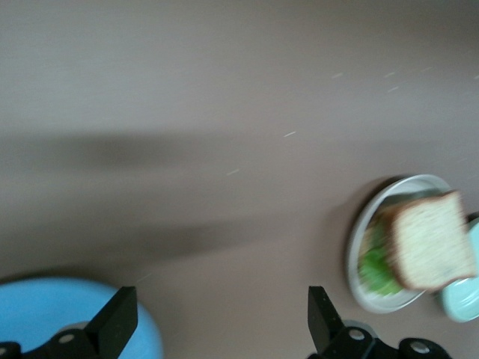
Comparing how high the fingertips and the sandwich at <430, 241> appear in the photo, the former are lower.
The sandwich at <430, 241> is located 32 centimeters from the end effector's fingertips.
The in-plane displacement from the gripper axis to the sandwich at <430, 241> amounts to 25 centimeters to the right and 3 centimeters down.
